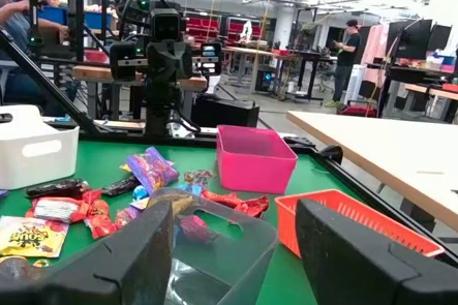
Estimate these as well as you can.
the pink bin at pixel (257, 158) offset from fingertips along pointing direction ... 42 cm
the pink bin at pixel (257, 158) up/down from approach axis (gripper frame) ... Down 13 cm
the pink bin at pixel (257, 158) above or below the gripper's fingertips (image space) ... Above
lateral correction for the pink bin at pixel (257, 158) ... Right
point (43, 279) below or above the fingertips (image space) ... Below
